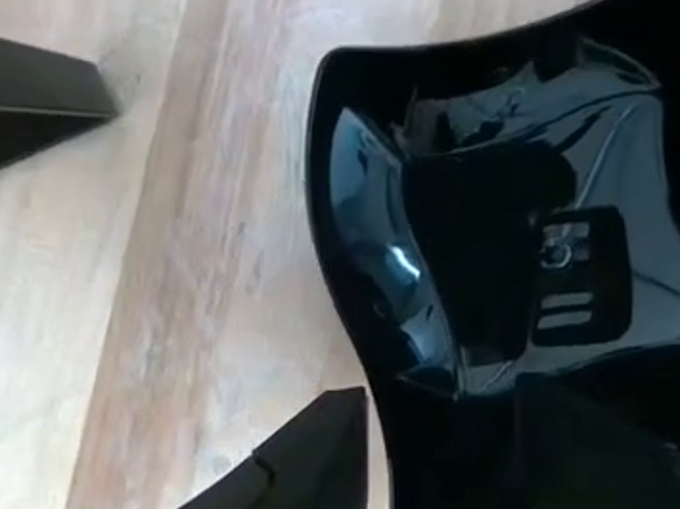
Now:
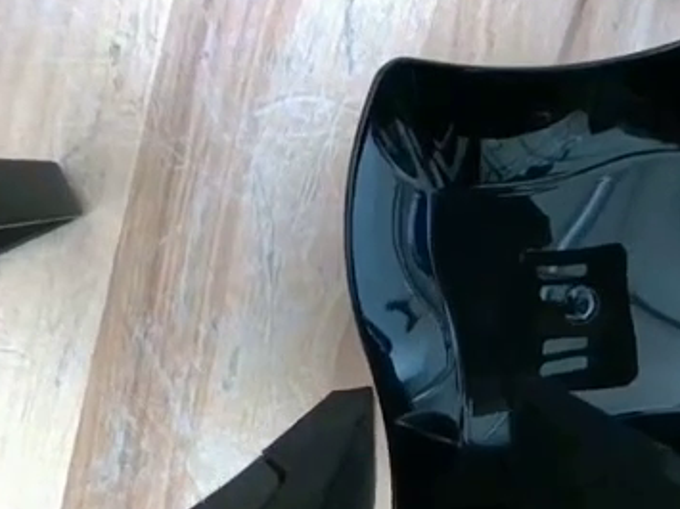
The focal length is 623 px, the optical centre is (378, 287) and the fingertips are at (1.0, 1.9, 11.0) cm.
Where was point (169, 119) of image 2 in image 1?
[204, 26]
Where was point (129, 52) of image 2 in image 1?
out of view
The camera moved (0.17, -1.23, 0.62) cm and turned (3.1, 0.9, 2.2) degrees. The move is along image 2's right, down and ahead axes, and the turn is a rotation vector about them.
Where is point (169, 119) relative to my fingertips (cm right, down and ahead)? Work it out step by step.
In image 1: (204, 26)
Lens distortion: small
Without the rotation = (204, 26) rotated by (-3.1, -0.9, -2.2) degrees = (188, 71)
Disparity in y = 71 − 119 = -48 px
Pixels from centre = 71 − 287 = -216 px
Depth = (focal length × move down − pixels from centre × move ahead) ÷ disparity = (623 × (-1.23) − (-216) × 0.62) ÷ (-48) = (-766.29 − (-133.92)) ÷ (-48) = -632.37 ÷ (-48) = 13.2 cm
Right of the camera = (x − centre x) × depth ÷ focal length = (169 − 378) × 13.2 ÷ 623 = -4.4 cm
Down from the camera = (y − centre y) × depth ÷ focal length = (119 − 287) × 13.2 ÷ 623 = -3.6 cm
From the fingertips = (right, down, depth) − fingertips = (-4.4, -3.6, 13.2) − (1.0, 1.9, 11.0) = (-5.4, -5.5, 2.2) cm
Is that point where the fingertips would close? no
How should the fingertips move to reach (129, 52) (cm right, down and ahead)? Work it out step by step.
In image 1: out of view, so can't triangulate
Estimated depth ≈ 12.2 cm
Right of the camera = (x − centre x) × depth ÷ focal length = (129 − 378) × 12.2 ÷ 623 = -4.9 cm
Down from the camera = (y − centre y) × depth ÷ focal length = (52 − 287) × 12.2 ÷ 623 = -4.6 cm
From the fingertips = (right, down, depth) − fingertips = (-4.9, -4.6, 12.2) − (1.0, 1.9, 11.0) = (-5.9, -6.5, 1.2) cm
Is that point where the fingertips would close? no
